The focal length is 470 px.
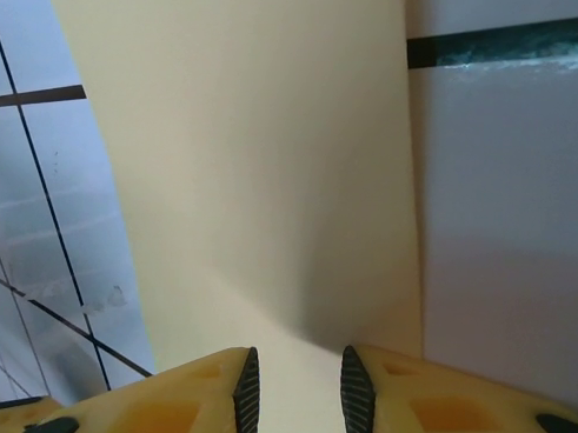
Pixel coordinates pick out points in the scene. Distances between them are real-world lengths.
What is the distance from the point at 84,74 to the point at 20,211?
105mm

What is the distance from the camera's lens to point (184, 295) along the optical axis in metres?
0.131

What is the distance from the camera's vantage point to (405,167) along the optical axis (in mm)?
70

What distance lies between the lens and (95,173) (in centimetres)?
14.1

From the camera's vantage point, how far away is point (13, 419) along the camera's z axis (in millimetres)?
205

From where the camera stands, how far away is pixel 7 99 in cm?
16.8

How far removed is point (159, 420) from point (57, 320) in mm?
181

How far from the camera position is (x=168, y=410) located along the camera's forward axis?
68mm

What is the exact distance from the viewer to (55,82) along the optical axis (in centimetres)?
13.8

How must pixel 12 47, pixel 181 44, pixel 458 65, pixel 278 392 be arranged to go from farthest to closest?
pixel 12 47 > pixel 278 392 > pixel 181 44 > pixel 458 65

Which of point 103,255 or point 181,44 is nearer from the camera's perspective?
point 181,44

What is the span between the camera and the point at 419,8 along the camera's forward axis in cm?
6.0

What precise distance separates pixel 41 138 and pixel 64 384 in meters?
0.157

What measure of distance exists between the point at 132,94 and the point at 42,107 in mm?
56

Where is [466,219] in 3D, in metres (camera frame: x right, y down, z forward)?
(0.026, 0.000, 0.067)

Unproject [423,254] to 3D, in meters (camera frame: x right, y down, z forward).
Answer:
(0.021, 0.006, 0.074)

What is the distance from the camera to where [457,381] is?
0.243 ft

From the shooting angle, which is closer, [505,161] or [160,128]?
[505,161]

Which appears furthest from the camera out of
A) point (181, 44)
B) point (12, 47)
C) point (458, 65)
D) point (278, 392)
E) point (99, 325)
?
point (99, 325)

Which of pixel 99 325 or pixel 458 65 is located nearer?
pixel 458 65

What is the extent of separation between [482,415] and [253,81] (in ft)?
0.214

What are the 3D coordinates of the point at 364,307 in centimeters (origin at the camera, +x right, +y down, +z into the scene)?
(1.4, 1.7, 8.7)

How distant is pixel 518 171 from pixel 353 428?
0.172ft
